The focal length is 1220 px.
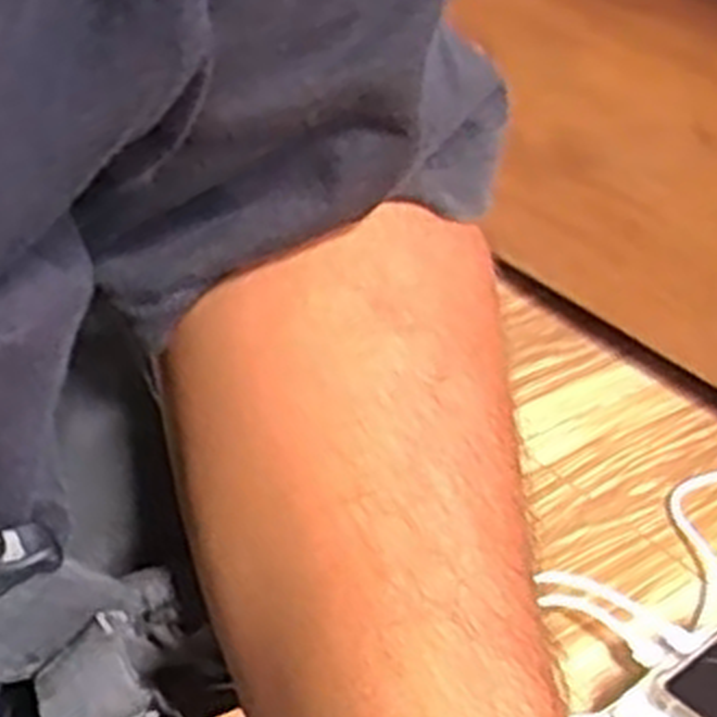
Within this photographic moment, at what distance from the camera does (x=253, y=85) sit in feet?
0.833

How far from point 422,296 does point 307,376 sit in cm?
3.5

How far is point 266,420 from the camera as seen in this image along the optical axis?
27.0 cm

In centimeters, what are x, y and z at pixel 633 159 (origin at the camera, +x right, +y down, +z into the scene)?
(18.0, -13.0, 80.0)

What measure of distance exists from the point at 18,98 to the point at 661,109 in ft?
2.090

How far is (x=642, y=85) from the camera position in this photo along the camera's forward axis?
0.780 metres

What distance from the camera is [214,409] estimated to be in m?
0.287

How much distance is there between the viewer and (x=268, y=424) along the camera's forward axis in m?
0.270

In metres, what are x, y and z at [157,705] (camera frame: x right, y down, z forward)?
(-0.051, 0.088, 0.309)

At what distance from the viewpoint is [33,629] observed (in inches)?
11.51

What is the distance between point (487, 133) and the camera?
12.44 inches

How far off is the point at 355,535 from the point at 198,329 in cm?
8.6

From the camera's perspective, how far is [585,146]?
83.1 cm

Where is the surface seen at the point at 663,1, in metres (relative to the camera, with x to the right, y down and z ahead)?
(0.188, -0.219, 0.756)

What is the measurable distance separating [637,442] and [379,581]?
59.3cm

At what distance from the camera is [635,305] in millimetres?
828
